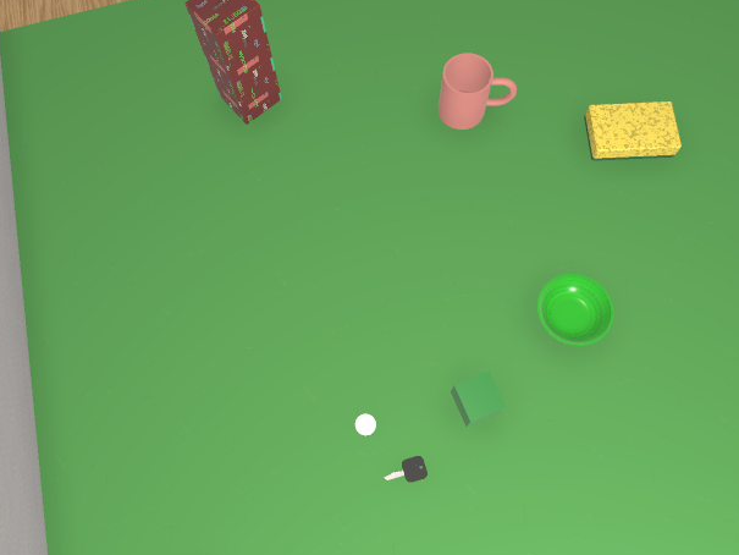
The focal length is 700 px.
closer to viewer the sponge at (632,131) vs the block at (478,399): block
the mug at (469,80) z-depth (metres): 0.974
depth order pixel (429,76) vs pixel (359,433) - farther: pixel (429,76)
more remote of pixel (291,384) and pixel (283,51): pixel (283,51)
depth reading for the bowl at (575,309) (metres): 0.894
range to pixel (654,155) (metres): 0.960
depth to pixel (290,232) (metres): 0.938
